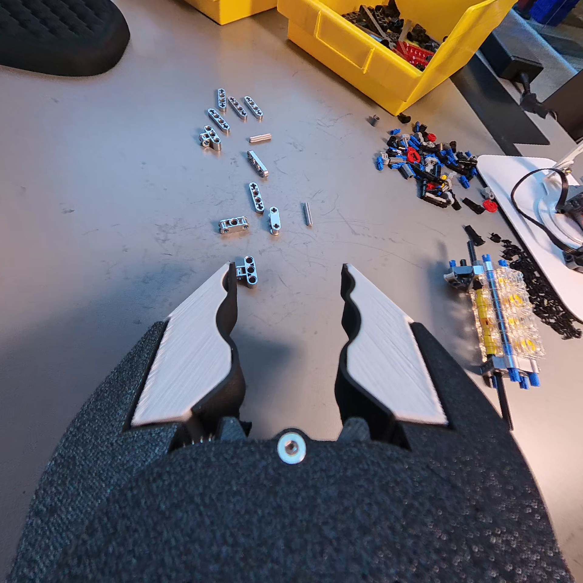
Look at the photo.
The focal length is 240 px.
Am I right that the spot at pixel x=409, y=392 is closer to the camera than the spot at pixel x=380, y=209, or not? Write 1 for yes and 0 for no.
1
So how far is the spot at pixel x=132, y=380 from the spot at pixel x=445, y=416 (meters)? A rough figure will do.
About 0.08 metres, straight-line.
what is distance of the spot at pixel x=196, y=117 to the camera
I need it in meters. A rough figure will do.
The camera is 0.24 metres from the spot at pixel x=196, y=117.
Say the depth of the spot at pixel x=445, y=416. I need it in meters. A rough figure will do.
The camera is 0.06 metres from the spot at pixel x=445, y=416.
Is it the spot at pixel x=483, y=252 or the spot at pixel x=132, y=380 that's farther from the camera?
The spot at pixel x=483, y=252 is the farther one.
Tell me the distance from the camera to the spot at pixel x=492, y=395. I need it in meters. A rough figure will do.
It's about 0.18 metres away.
